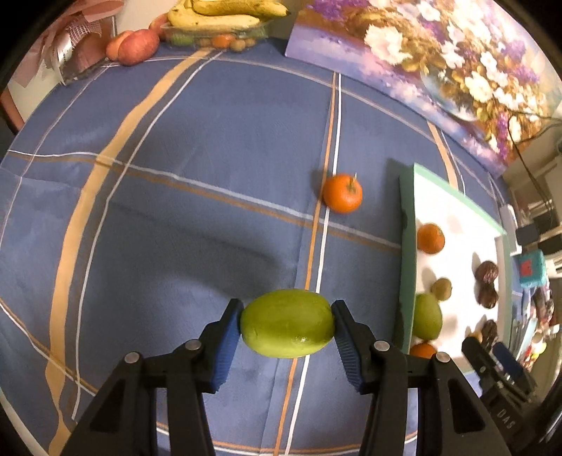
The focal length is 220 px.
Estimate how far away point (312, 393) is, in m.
0.145
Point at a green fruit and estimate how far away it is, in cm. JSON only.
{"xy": [283, 323], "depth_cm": 9.4}
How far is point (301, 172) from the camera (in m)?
0.193
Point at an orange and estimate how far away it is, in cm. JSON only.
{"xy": [430, 235], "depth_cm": 18.0}
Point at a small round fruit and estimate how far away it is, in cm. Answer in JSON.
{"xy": [342, 192], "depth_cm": 16.8}
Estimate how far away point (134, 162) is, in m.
0.159
